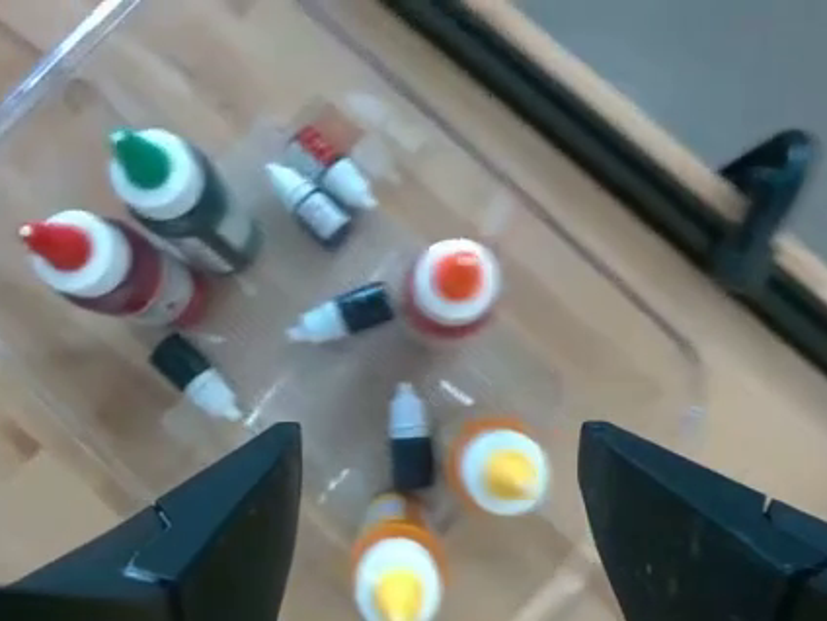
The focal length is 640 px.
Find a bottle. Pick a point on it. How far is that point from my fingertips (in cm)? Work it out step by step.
Where the fingertips would meet: pixel (456, 458), depth ≈ 10.9 cm
Bottle: pixel (121, 280), depth ≈ 22.2 cm
Forward = object depth - fingertip depth = 22.2 - 10.9 = 11.3 cm
Right of the fingertips ≈ -10.6 cm
Down from the fingertips ≈ -4.3 cm
Total distance = √(forward² + right² + down²) = √(11.3² + (-10.6)² + (-4.3)²) = 16.1 cm
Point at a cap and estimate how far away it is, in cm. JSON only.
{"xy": [57, 241], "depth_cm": 19.9}
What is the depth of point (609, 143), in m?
0.302
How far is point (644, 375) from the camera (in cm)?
30.6
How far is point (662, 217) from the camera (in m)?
0.303
